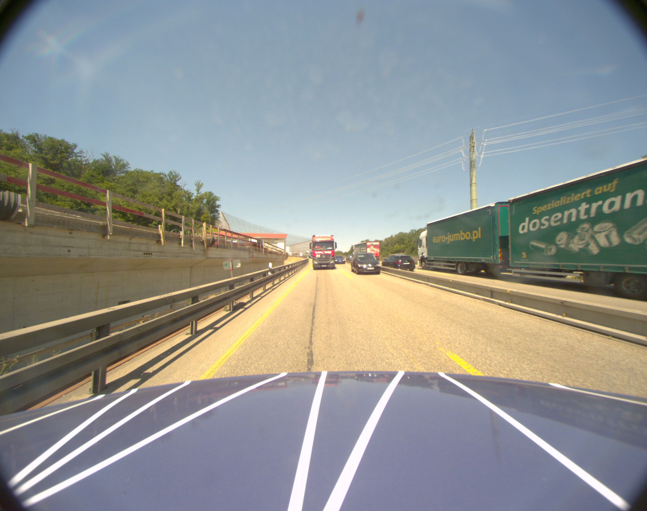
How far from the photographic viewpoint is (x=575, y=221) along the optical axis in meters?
7.97

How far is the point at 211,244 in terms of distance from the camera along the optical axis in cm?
1495

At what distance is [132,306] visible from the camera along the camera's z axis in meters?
10.4

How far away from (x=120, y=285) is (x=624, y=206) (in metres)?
18.0

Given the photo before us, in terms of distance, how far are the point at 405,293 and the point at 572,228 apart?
6.17 metres

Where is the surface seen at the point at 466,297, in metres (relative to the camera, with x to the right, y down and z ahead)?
(4.84, 1.34, 7.75)

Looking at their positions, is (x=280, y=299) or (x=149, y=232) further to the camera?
(x=149, y=232)

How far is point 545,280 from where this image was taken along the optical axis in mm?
9179

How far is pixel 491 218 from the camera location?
1199cm

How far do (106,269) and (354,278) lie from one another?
12.6 meters

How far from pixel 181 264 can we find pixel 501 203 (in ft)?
56.5

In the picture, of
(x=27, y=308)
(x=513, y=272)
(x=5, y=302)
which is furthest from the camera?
(x=513, y=272)

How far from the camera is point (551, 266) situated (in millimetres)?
8870

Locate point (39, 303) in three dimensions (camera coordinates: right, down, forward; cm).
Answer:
(-868, 138, 690)

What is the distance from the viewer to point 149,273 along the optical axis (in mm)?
11368

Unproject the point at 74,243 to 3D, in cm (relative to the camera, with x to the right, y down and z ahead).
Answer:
(-765, -43, 693)

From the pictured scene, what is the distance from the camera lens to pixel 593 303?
6.93 meters

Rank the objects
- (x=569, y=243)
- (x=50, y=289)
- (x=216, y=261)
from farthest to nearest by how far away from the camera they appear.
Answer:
(x=216, y=261) > (x=569, y=243) > (x=50, y=289)

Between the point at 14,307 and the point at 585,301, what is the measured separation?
17040 millimetres

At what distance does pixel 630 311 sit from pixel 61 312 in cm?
1696

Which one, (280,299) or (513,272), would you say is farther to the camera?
(513,272)

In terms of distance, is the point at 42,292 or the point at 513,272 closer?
the point at 42,292

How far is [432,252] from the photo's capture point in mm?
18689
